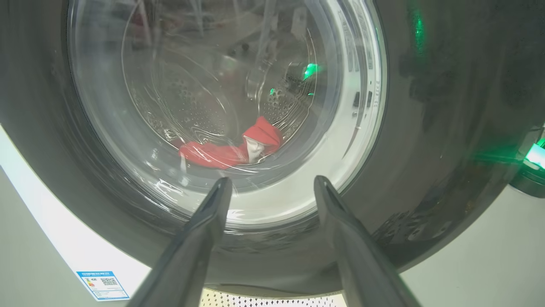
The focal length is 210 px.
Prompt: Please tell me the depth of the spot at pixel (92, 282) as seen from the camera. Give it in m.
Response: Looking through the camera, the spot at pixel (92, 282) is about 0.38m away.

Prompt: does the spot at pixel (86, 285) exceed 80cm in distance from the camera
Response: no

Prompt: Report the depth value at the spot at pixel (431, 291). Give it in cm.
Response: Looking through the camera, the spot at pixel (431, 291) is about 48cm away.

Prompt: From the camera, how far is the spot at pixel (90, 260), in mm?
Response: The camera is separated from the spot at pixel (90, 260) by 350mm.

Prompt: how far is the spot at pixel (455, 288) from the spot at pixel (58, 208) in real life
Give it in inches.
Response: The actual distance between the spot at pixel (58, 208) and the spot at pixel (455, 288) is close to 33in.

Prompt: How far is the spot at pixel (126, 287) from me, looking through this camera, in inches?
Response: From the lens, the spot at pixel (126, 287) is about 16in away.

